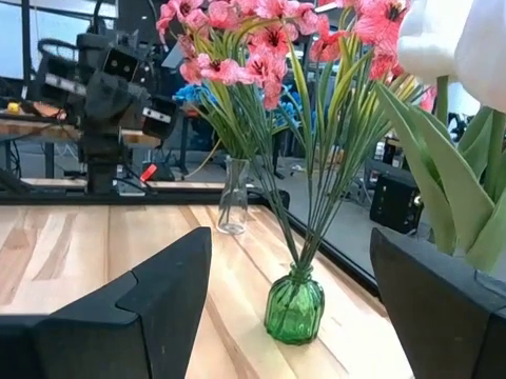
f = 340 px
gripper aperture needed for the green vase at (295, 301) in m? -> Approximately 0.062 meters.
How far is the green stem at (494, 147) from where the picture was taken in m? -> Approximately 0.137 meters.
How far back from the lens is the green vase at (295, 301) in m? -> Around 0.375 meters.
